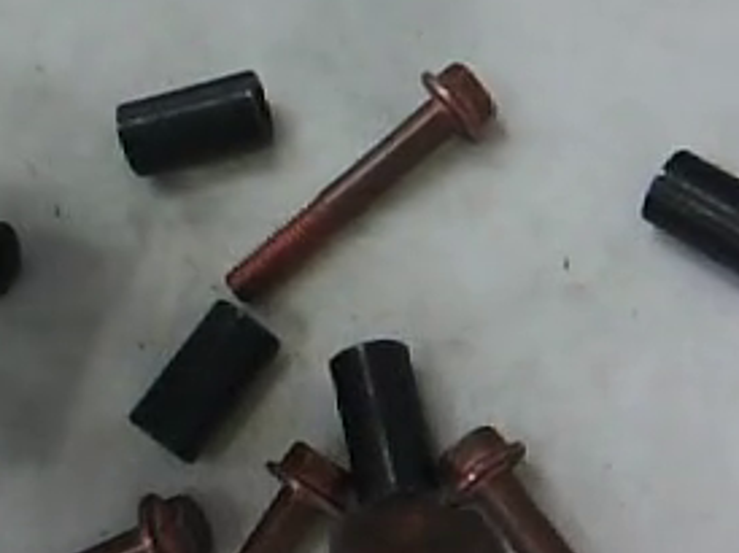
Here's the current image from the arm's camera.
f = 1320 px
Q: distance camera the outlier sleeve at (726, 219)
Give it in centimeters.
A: 27.8 centimeters
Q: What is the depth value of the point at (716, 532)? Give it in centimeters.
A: 26.6 centimeters
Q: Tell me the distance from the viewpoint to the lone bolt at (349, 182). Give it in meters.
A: 0.306 meters
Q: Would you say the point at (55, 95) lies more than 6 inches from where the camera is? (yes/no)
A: yes
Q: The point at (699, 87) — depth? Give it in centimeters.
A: 30.0 centimeters
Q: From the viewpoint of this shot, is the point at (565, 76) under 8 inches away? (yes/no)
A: no
